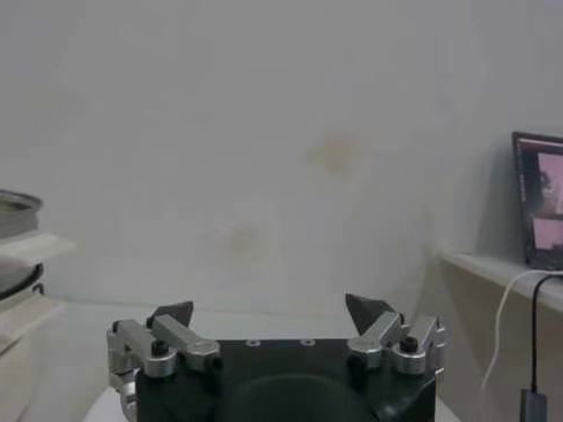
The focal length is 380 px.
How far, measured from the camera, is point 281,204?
709mm

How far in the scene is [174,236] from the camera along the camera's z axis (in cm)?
67.6

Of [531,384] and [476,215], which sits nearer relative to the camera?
[531,384]

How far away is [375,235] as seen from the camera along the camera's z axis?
0.75 m

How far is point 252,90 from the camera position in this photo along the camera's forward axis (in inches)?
26.67

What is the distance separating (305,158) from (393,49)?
260mm

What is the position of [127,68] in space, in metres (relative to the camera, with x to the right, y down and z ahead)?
(-0.267, -0.248, 0.642)

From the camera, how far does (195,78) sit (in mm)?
658

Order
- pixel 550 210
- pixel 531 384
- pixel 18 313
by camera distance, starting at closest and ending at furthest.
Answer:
pixel 18 313
pixel 531 384
pixel 550 210

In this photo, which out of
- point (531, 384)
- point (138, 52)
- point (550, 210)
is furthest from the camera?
point (550, 210)

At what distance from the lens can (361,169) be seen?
0.73m

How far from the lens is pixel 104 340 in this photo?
1.773ft

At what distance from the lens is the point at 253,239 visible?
0.70 metres

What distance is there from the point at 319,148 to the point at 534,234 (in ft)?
1.40

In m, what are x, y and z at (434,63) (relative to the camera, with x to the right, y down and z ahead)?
(0.286, -0.278, 0.739)

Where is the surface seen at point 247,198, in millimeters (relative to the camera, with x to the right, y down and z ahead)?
(-64, -22, 695)

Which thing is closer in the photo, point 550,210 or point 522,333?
point 522,333

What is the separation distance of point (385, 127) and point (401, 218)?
17.8 centimetres

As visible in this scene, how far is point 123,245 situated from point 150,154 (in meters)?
0.17

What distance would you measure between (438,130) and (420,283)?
12.02 inches

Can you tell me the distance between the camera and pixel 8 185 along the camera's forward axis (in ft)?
2.06

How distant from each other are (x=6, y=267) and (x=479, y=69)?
0.83m

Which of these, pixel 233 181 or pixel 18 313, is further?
pixel 233 181
